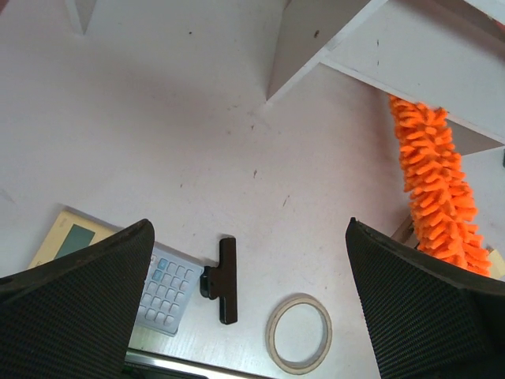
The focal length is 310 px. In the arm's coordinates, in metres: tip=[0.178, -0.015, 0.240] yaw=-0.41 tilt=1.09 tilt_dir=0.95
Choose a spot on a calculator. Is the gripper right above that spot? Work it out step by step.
Calculator: at (172, 278)
Going straight down, the gripper lands at: (178, 236)
Gap right in the picture ≈ -0.007 m
Gap up in the picture ≈ -0.046 m
Picture right, in the arm's axes = (cos(yaw), sin(yaw)) = (cos(-0.41), sin(-0.41)) = (0.917, -0.399)
Picture up, in the arm's axes = (-sin(yaw), cos(yaw)) = (0.399, 0.917)
Move = gap right × picture right + gap up × picture up = -0.007 × (0.917, -0.399) + (-0.046) × (0.399, 0.917) = (-0.025, -0.039) m
Goal = tip + move = (0.178, -0.015) + (-0.025, -0.039) = (0.153, -0.054) m
Length of the move = √((-0.025)² + (-0.039)²) = 0.046 m
Lined up (within 0.02 m)? 0.046 ≥ 0.02, so no
